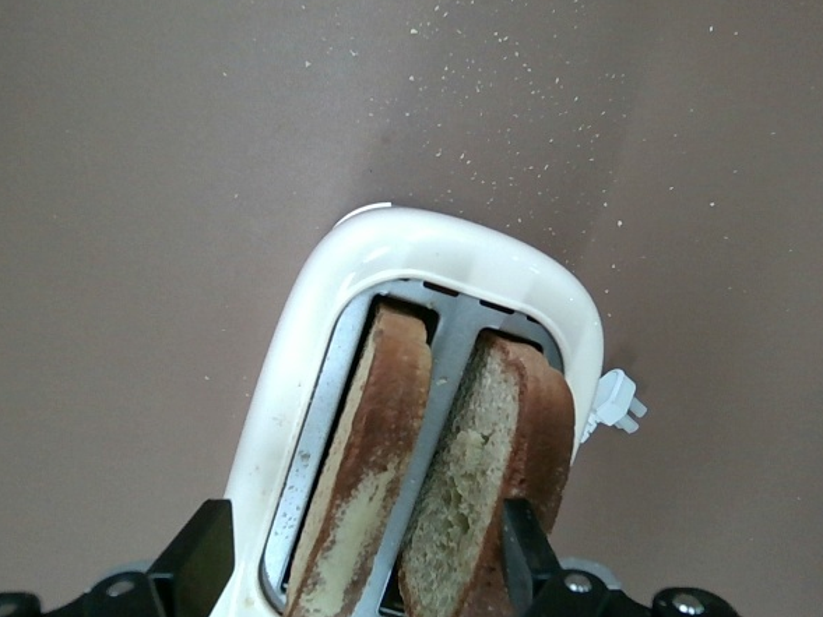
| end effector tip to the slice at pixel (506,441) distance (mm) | 48 |
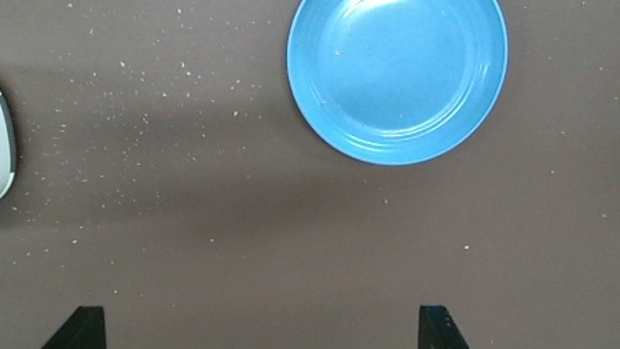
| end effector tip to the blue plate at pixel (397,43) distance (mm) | 365 |
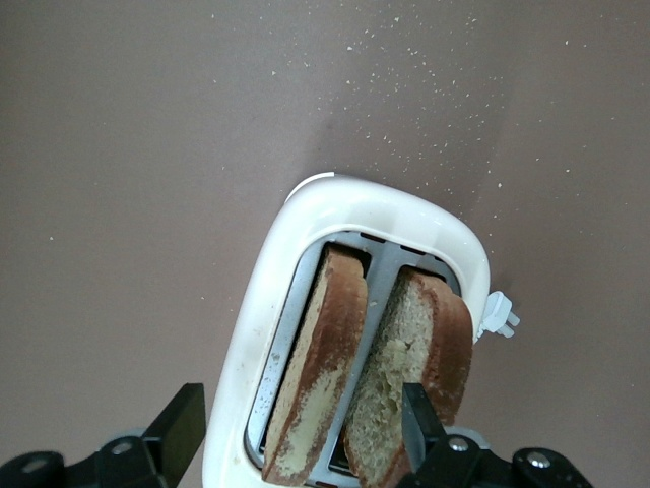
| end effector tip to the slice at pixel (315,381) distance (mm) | 25 |
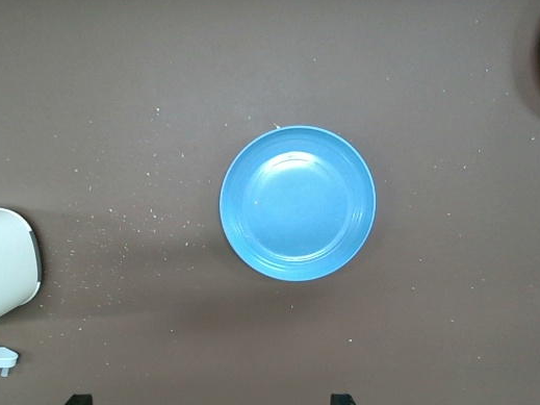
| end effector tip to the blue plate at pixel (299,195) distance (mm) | 399 |
